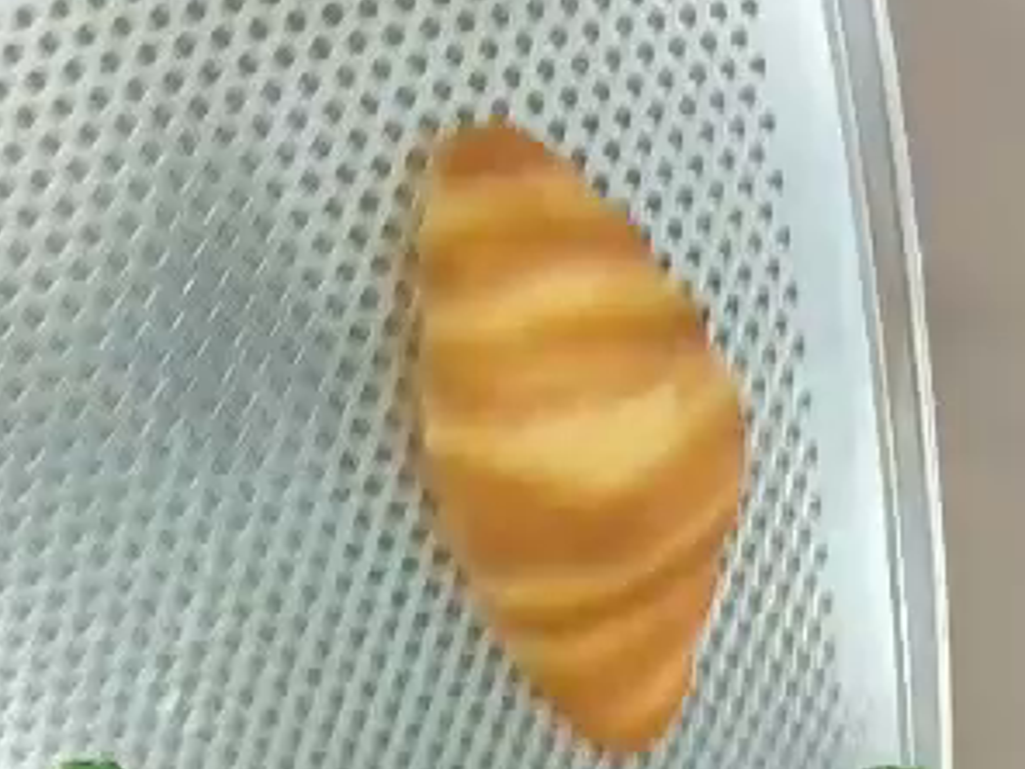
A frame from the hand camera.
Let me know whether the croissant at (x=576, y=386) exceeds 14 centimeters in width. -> nope
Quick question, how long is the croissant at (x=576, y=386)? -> It comes to about 12.6 centimeters.
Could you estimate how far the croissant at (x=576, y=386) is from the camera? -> Somewhere near 24.4 centimeters.
